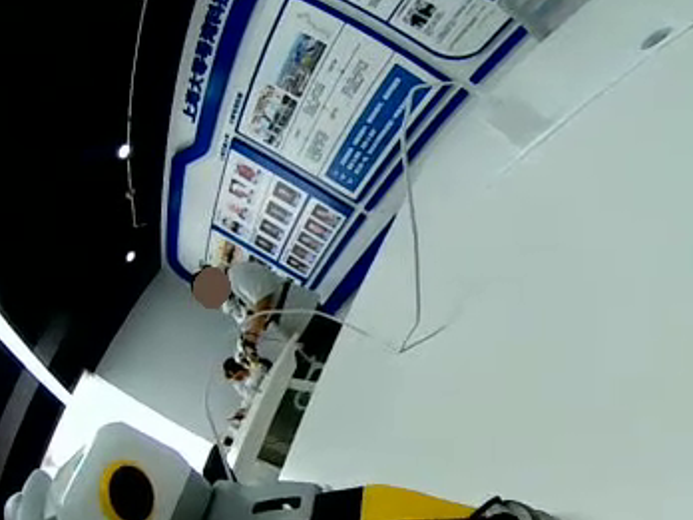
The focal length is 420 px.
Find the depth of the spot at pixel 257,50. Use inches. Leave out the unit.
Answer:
91.7
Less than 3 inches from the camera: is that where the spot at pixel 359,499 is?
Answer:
No
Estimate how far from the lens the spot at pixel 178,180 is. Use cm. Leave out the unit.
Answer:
347.2
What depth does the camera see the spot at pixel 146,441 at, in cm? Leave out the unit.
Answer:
14.9
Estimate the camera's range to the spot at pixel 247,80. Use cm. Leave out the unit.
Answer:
251.4
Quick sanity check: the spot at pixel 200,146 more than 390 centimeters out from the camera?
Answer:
No
